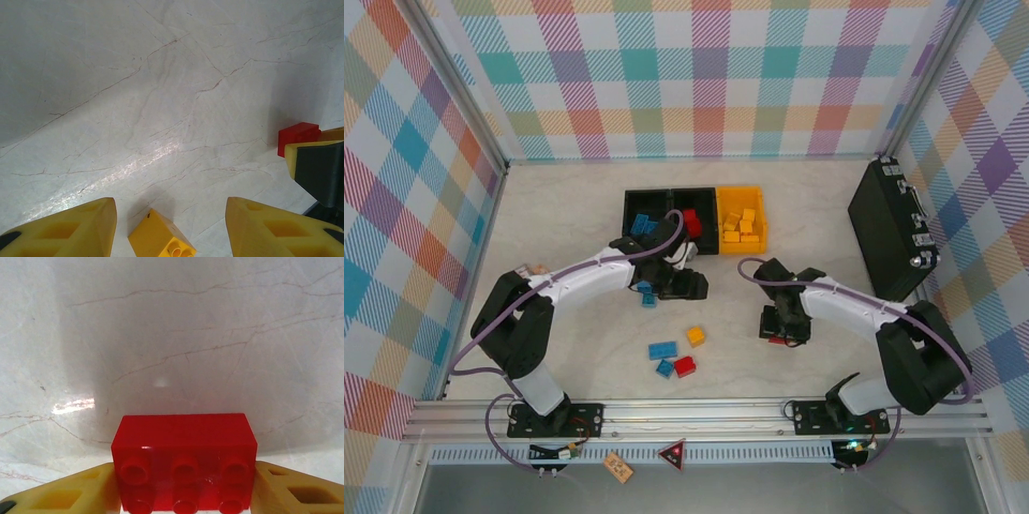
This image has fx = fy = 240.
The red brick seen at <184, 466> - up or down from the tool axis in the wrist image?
For the jaws to point directly at the red brick seen at <184, 466>, the camera frame direction is up.
